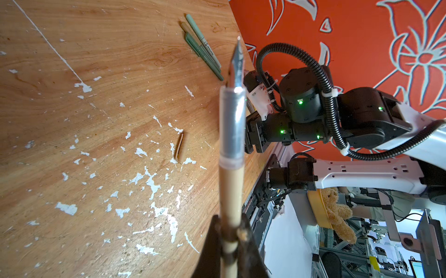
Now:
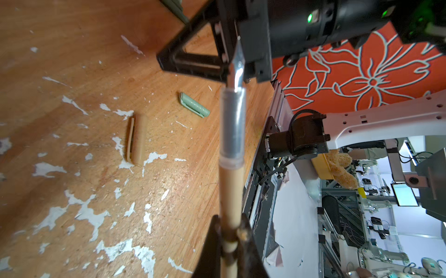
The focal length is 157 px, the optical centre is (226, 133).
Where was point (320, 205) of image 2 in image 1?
[316, 252]
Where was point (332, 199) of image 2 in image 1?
[336, 258]
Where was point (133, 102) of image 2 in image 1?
[184, 125]
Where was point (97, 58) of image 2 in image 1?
[171, 97]
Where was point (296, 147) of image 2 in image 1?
[290, 182]
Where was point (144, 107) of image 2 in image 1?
[189, 129]
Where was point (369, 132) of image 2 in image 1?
[347, 179]
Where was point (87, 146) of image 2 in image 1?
[158, 145]
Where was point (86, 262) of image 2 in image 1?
[145, 210]
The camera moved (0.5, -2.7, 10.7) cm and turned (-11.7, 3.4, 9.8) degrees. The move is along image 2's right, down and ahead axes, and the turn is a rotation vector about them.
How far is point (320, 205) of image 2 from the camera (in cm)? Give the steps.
In image 1: (316, 252)
Lens distortion: small, but non-square pixels can throw off triangulation
Estimated depth ≈ 74.0 cm
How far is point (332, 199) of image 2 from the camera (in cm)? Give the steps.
In image 1: (336, 258)
Lens distortion: small, but non-square pixels can throw off triangulation
Estimated depth ≈ 128.3 cm
